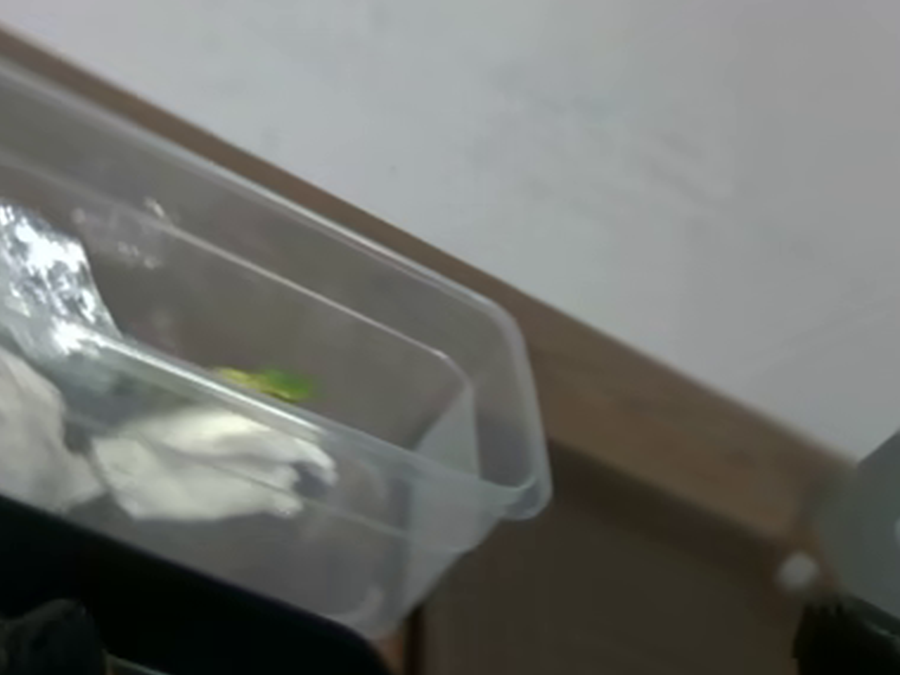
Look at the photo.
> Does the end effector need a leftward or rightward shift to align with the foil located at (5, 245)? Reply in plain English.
To reach the foil located at (5, 245), the hand has to go left.
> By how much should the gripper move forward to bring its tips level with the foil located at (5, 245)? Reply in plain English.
Counting only the direction the gripper points, the foil located at (5, 245) is ahead of the jaw tips by 21.9 centimetres.
